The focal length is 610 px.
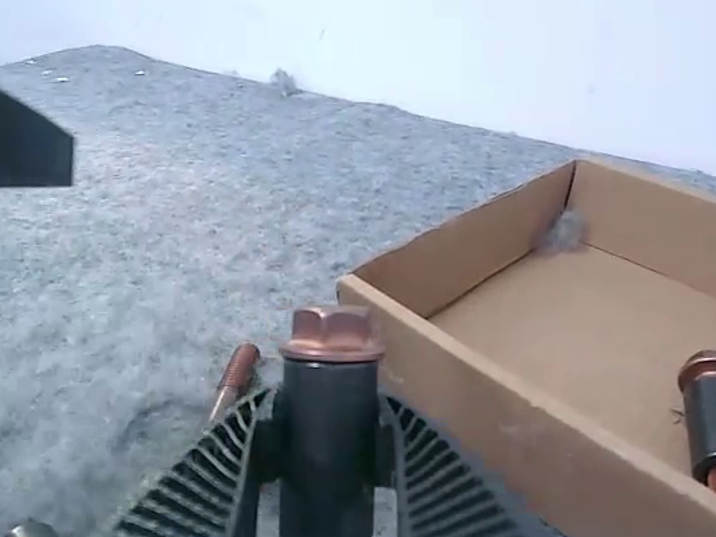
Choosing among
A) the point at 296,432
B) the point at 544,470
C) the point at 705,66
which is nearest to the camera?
the point at 296,432

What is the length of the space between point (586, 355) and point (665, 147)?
236 millimetres

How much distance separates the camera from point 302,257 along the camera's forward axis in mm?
308

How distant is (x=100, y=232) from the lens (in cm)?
32.9

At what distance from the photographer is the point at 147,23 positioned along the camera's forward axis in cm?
62.6

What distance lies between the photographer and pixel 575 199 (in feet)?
0.998

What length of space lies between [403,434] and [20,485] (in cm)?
14.3

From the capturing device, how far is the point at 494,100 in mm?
464

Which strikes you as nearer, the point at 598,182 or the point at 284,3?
the point at 598,182

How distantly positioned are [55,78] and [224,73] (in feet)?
0.515

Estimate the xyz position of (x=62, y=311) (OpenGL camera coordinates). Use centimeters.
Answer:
(-13.0, -1.9, -26.8)

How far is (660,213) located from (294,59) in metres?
0.371

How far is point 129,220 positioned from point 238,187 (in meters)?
0.069

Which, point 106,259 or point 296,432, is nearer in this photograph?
point 296,432

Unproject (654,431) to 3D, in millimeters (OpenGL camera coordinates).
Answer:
(102, -56, -212)

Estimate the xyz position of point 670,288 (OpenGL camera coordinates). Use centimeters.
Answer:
(14.2, -0.9, -28.0)

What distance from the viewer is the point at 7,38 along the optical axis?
766 mm

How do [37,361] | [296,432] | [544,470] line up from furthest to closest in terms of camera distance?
[37,361] → [544,470] → [296,432]

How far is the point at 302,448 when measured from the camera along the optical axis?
0.371 ft

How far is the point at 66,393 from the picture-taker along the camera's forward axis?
22.2 centimetres

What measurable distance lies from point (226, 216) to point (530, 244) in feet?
0.547

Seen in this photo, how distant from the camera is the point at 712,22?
368 mm

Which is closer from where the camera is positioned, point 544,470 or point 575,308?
point 544,470
